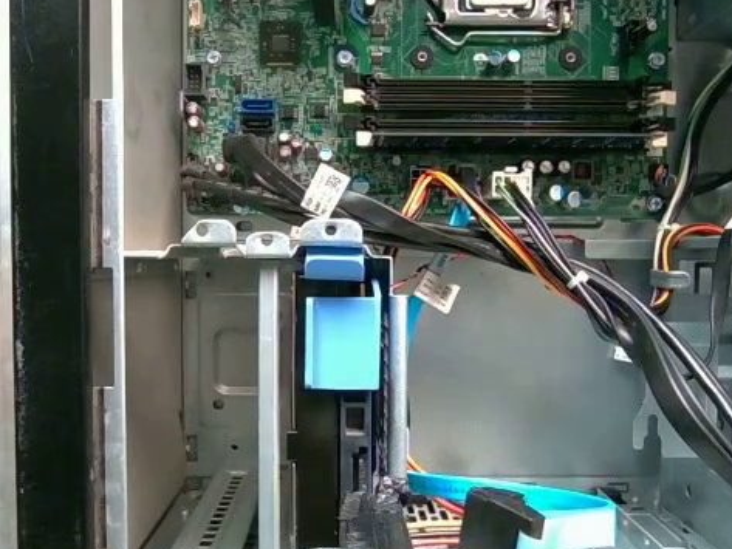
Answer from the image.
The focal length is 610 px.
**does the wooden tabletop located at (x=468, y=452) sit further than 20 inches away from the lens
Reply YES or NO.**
There isn't a wooden tabletop in this view.

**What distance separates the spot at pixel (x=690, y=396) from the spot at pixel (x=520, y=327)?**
Approx. 4.8 inches

